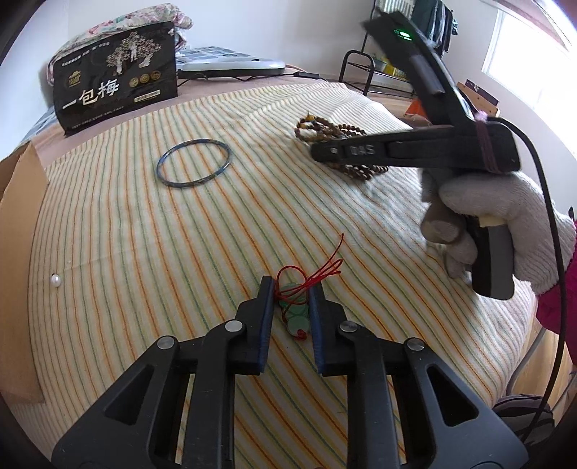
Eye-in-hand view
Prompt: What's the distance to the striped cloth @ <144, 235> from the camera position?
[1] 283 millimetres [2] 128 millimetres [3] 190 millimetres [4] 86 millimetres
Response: [2] 128 millimetres

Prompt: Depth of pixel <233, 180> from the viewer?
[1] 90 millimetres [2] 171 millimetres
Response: [2] 171 millimetres

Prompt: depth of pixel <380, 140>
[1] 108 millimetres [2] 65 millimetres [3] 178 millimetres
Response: [1] 108 millimetres

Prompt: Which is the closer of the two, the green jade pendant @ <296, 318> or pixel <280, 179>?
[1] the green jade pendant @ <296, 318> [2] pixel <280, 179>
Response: [1] the green jade pendant @ <296, 318>

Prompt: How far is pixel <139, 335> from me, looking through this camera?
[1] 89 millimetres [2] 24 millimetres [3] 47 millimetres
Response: [1] 89 millimetres

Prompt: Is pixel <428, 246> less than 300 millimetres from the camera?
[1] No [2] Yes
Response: [2] Yes

